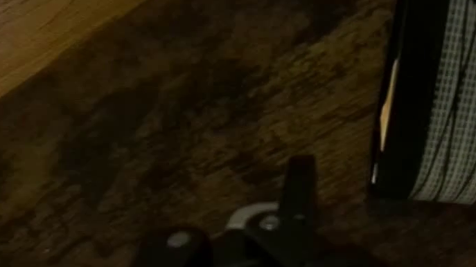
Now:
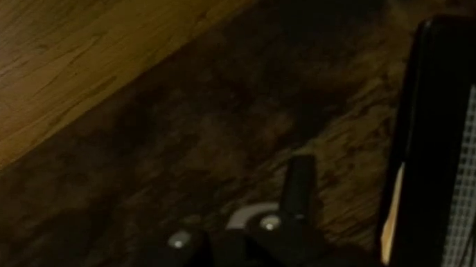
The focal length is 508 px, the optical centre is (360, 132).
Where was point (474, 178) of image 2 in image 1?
[454, 61]
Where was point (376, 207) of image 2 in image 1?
[376, 96]
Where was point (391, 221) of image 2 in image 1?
[387, 104]
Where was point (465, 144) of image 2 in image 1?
[448, 33]
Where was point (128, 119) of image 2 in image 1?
[173, 12]
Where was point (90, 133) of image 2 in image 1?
[142, 24]
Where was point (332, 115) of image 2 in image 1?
[343, 16]
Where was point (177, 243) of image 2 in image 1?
on the gripper
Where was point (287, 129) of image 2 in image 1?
[305, 26]
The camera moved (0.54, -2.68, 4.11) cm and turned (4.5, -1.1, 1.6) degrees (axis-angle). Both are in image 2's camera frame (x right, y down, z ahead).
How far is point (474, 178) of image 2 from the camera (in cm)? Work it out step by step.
Match in image 1: (454, 61)
Lens distortion: small
Corrected for the turn = (454, 61) rotated by (-4.5, 1.1, -1.6) degrees = (462, 98)
Disparity in y = 98 - 178 = -80 px
Pixels from centre = 98 - 132 = -34 px
Depth = (focal length · move down - pixels from centre · move ahead) / disparity = (508 · (-2.68) - (-34) · 4.11) / (-80) = (-1361.44 - (-139.74)) / (-80) = -1221.7 / (-80) = 15.3 cm
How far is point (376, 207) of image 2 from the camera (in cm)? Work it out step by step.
Match in image 1: (376, 96)
Lens distortion: small
Corrected for the turn = (376, 96) rotated by (-4.5, 1.1, -1.6) degrees = (385, 135)
Disparity in y = 135 - 207 = -72 px
Pixels from centre = 135 - 132 = 3 px
Depth = (focal length · move down - pixels from centre · move ahead) / disparity = (508 · (-2.68) - 3 · 4.11) / (-72) = (-1361.44 - 12.33) / (-72) = -1373.77 / (-72) = 19.1 cm
